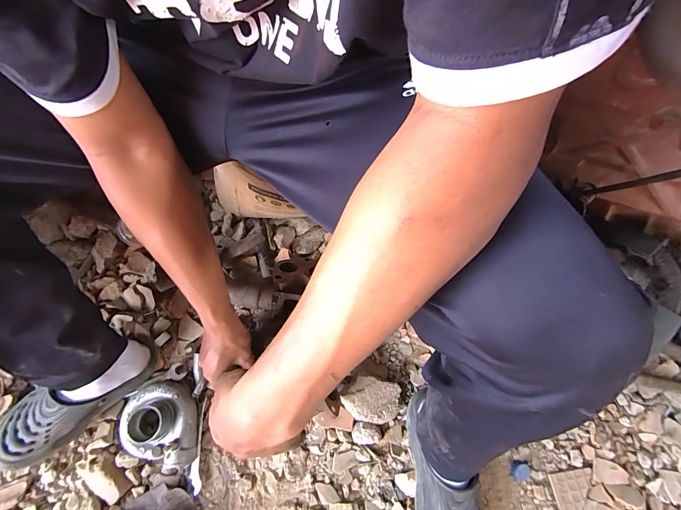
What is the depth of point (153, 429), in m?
0.541
